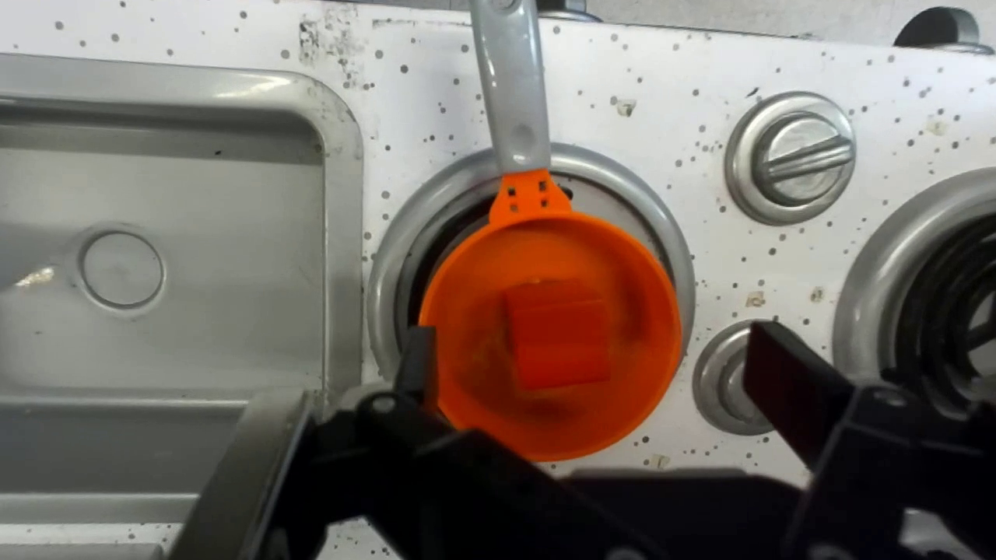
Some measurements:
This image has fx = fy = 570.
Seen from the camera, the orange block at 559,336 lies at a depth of 19.0 cm.
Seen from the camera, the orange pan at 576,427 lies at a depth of 20.6 cm.
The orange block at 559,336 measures 3.4 cm across.
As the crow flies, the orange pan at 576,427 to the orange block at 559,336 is 3.9 cm.
